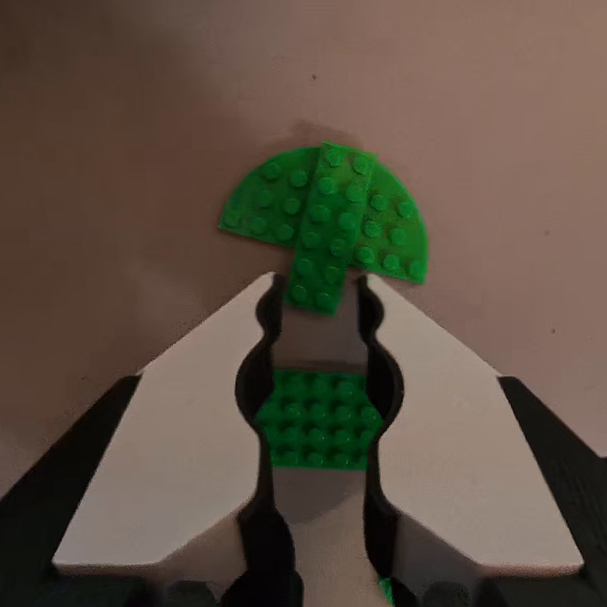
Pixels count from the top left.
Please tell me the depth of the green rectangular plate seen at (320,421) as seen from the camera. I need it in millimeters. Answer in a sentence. The green rectangular plate seen at (320,421) lies at roughly 160 mm from the camera.
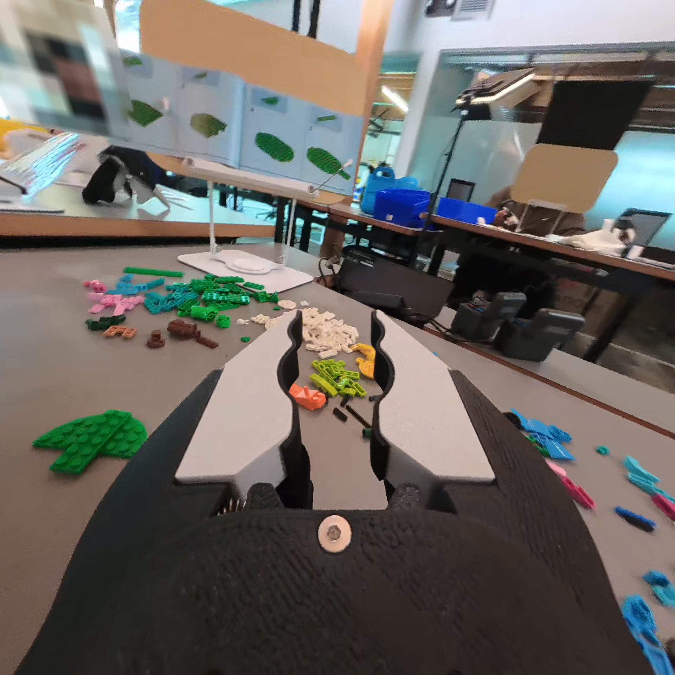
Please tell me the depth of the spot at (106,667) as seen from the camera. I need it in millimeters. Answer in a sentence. The spot at (106,667) lies at roughly 37 mm from the camera.
